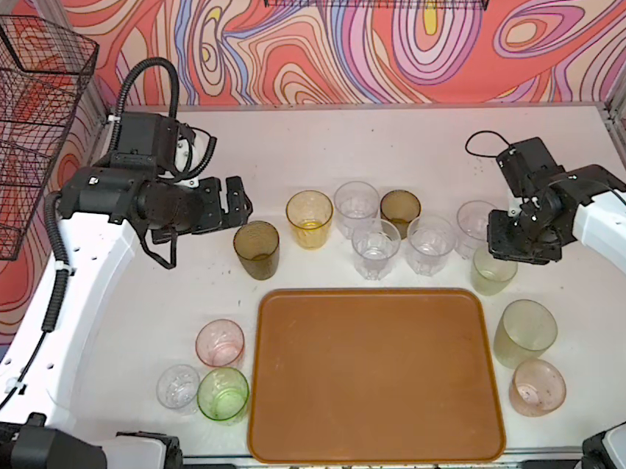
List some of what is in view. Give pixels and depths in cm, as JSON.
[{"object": "clear glass", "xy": [431, 239], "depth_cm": 96.9}, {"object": "brown glass back", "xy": [402, 207], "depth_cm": 99.3}, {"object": "small clear glass", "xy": [178, 385], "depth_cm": 81.6}, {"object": "bright green glass", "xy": [222, 395], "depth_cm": 83.4}, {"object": "clear glass", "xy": [374, 241], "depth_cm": 97.8}, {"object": "brown plastic tray", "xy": [343, 376], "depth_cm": 85.5}]
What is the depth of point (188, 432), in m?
0.82
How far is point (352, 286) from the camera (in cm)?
95.7
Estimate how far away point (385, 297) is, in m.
0.94
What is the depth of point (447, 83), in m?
1.23
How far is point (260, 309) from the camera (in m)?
0.92
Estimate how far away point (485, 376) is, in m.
0.85
